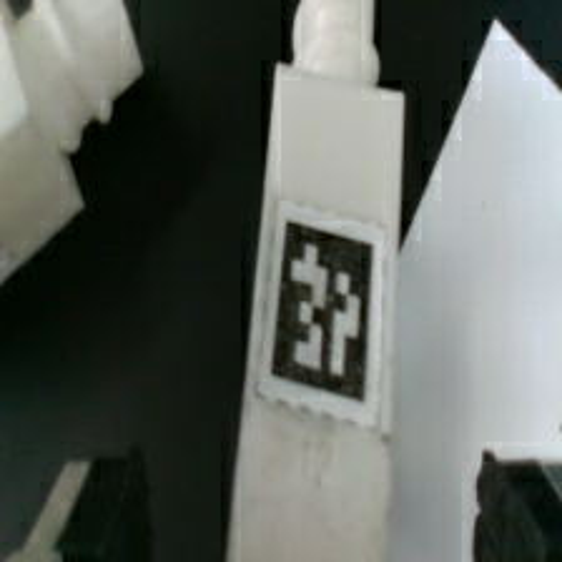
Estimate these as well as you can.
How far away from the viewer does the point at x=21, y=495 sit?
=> 10.3 centimeters
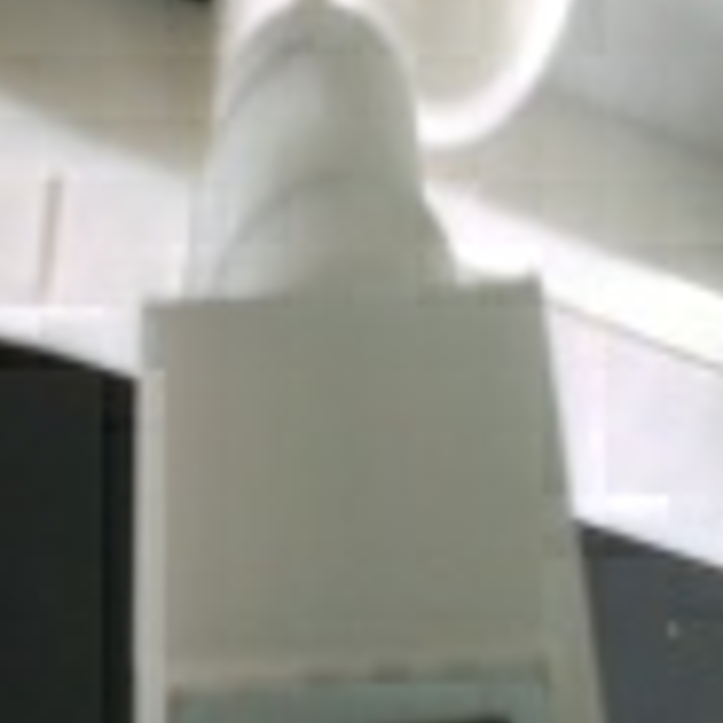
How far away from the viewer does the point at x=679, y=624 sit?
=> 24.9 centimeters
